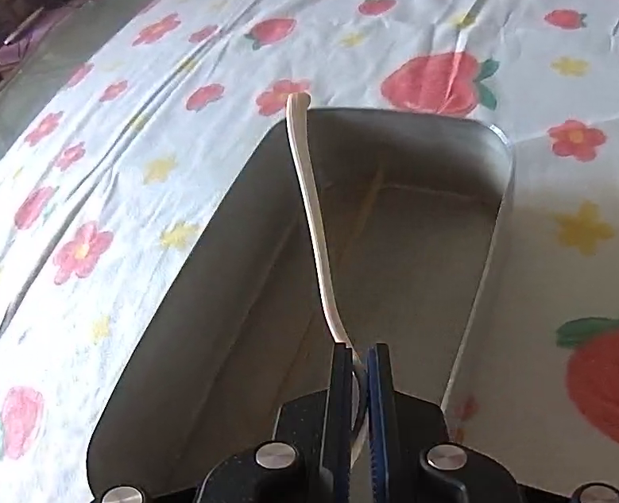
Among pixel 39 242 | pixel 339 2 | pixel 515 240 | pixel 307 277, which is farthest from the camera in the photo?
pixel 339 2

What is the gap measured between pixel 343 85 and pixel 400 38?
0.231ft

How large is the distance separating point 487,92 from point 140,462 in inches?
11.46

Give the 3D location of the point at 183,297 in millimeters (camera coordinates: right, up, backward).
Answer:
(-54, -20, -207)

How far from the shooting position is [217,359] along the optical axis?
0.231 metres

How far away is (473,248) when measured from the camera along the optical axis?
22.9cm

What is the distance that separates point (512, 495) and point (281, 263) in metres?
0.202

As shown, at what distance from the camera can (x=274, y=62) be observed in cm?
39.1

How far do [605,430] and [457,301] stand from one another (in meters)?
0.090

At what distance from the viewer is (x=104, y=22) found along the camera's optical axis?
64.6 cm

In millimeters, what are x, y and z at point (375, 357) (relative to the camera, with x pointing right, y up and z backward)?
(15, -25, -112)

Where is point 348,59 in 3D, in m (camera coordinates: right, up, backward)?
(0.028, 0.150, -0.362)

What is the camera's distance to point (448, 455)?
7.8cm

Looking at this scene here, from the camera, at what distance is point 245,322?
24.5 cm

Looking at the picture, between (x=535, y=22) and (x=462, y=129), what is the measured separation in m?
0.204

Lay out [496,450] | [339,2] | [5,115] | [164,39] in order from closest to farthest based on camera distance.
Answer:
1. [496,450]
2. [339,2]
3. [164,39]
4. [5,115]

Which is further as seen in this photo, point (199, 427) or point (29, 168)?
point (29, 168)

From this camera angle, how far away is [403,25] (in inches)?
14.69

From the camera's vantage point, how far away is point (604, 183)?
8.93 inches

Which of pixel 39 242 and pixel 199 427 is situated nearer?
pixel 199 427

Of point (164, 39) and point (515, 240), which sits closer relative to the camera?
point (515, 240)

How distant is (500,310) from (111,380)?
20.6 centimetres

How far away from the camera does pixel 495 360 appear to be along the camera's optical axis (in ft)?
0.641
